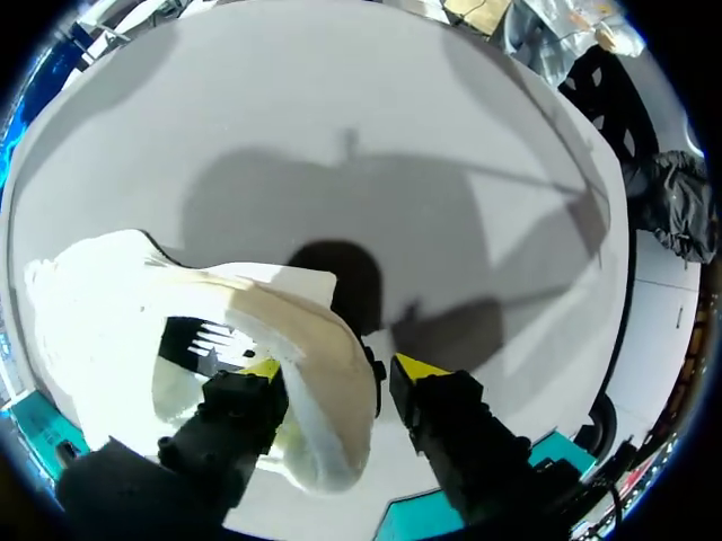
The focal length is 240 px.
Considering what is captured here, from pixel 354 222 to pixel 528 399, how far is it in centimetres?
31.3

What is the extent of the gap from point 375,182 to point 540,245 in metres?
0.19

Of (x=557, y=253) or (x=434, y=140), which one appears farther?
(x=557, y=253)

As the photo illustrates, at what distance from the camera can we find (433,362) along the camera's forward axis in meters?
0.18

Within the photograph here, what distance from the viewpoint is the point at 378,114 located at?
15.3cm

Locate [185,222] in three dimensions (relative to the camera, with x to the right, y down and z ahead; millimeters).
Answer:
(-121, -34, 138)

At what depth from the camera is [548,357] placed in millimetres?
216

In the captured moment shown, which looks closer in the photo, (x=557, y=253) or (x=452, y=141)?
(x=452, y=141)

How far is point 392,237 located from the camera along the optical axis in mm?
164

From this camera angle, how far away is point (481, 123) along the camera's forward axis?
0.17 meters

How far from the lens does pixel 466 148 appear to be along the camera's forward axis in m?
0.17

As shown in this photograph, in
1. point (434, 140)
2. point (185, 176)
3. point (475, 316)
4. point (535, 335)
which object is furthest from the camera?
point (535, 335)

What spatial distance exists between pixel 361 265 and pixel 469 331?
0.11 m

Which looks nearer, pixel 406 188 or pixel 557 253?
pixel 406 188

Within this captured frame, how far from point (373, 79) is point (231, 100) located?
0.12m

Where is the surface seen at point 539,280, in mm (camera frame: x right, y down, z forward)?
(197, 11, 197)

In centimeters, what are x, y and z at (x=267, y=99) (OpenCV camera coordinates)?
(-6.5, -12.9, 13.8)

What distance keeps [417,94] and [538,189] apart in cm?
15.9

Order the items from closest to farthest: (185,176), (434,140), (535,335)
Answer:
(185,176) < (434,140) < (535,335)

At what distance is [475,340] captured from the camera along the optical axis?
0.19 meters

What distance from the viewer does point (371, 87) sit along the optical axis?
15.0 centimetres

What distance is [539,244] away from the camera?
19.3 cm

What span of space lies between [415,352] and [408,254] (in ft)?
0.25
